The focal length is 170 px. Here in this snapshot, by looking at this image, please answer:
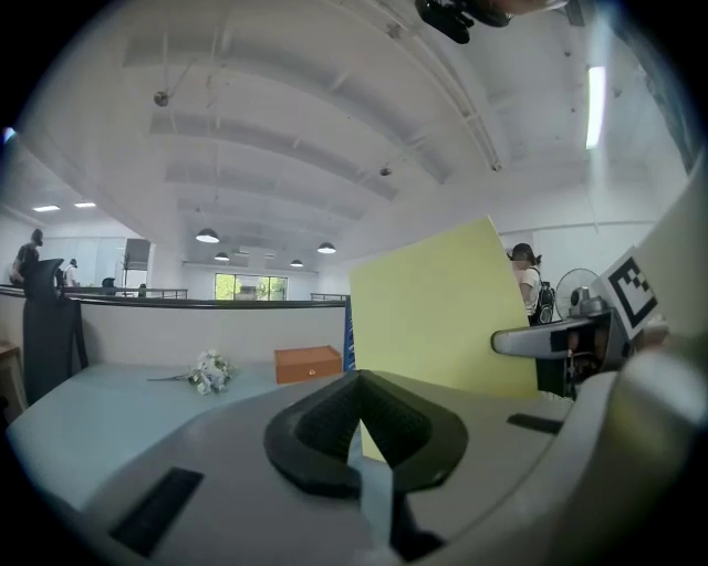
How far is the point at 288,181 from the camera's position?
3.34m

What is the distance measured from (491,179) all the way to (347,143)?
9.140 ft

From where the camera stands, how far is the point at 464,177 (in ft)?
8.95

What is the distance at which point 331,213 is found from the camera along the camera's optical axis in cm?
458.2

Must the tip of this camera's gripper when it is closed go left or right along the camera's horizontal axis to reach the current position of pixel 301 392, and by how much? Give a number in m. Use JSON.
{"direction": "left", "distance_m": 0.037}

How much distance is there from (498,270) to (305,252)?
6.83 m

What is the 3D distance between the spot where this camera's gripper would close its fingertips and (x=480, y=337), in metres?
0.14

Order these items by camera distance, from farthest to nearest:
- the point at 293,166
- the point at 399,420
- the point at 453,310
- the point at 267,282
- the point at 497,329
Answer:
the point at 267,282, the point at 293,166, the point at 453,310, the point at 497,329, the point at 399,420

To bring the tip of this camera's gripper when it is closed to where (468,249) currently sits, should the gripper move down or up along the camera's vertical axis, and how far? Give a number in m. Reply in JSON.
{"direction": "up", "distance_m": 0.099}

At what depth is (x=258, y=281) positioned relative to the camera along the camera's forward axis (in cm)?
557.2

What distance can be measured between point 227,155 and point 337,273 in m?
4.57

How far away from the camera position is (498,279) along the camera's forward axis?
0.521 ft

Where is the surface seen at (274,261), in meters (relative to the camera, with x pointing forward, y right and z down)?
(5.903, -3.110, -0.896)

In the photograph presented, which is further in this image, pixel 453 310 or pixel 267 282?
pixel 267 282

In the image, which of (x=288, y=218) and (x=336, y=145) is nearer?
(x=336, y=145)

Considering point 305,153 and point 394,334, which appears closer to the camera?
point 394,334

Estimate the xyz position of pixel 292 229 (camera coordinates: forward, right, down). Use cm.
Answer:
(501.3, -207.3, -179.2)

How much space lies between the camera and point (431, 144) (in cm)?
222.7

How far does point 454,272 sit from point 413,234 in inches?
153.18

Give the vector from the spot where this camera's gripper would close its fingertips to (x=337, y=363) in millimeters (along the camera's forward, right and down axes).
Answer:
(495, -82, 248)

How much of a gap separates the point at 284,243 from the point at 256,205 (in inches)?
81.35

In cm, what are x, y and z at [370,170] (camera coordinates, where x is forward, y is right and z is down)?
(313.9, 27.1, -243.6)

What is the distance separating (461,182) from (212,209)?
20.100 feet

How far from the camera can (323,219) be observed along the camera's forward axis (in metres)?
4.83

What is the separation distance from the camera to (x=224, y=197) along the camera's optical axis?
3.26m

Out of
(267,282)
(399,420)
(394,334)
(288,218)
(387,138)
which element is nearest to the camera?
(399,420)

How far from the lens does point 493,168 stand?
7.390 ft
